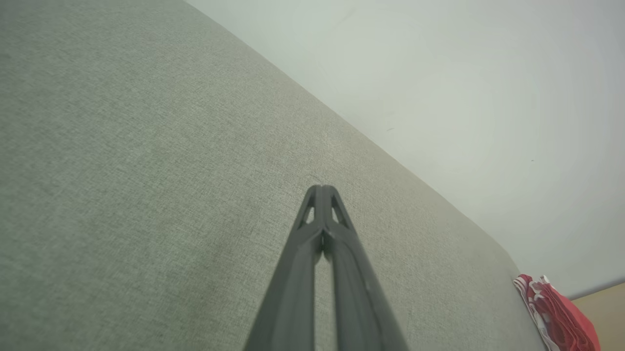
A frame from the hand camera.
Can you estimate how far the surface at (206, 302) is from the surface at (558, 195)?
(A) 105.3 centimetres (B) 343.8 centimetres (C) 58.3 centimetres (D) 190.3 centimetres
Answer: (A) 105.3 centimetres
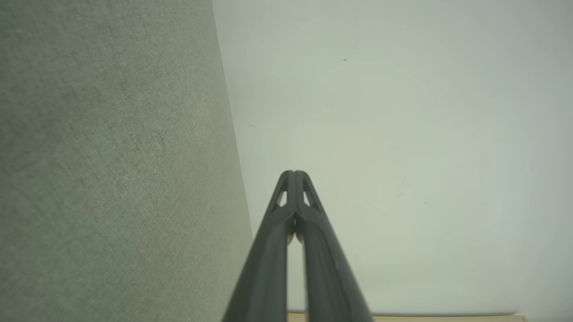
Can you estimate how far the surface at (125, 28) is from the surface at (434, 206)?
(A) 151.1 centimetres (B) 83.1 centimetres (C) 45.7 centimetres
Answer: (B) 83.1 centimetres
